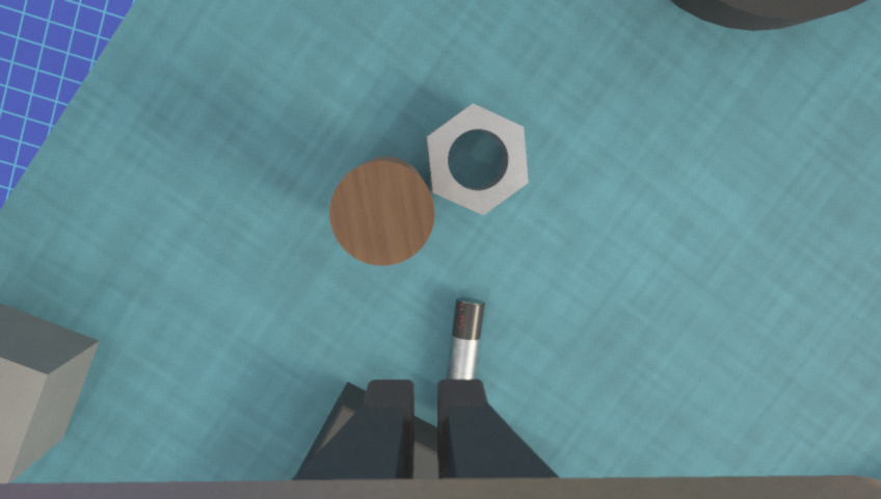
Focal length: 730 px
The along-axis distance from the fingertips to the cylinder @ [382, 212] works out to 3 centimetres.
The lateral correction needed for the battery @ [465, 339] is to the right.
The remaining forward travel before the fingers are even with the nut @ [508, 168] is 9 centimetres.
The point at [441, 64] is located 14 centimetres from the end effector's fingertips.
